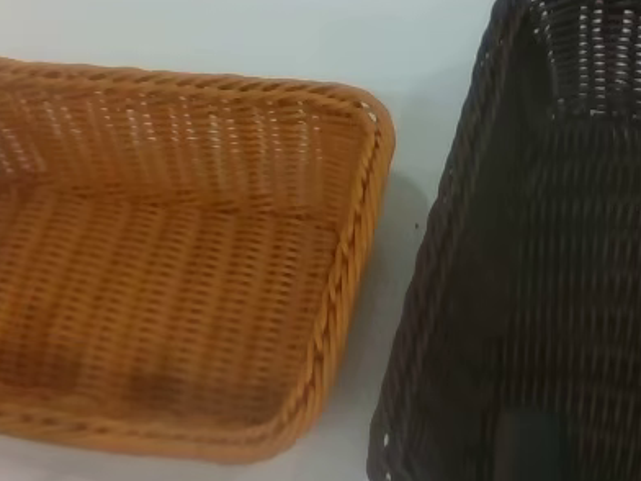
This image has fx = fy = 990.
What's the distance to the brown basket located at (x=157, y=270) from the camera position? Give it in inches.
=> It's about 22.9 inches away.
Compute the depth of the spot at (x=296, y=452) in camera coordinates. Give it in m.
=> The camera is 0.514 meters from the spot at (x=296, y=452).
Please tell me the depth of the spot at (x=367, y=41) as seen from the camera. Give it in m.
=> The depth is 0.645 meters.
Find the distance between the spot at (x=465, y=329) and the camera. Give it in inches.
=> 18.2 inches or so.
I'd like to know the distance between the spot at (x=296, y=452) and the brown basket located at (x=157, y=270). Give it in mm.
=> It comes to 139 millimeters.
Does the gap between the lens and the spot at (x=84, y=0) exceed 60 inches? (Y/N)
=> N
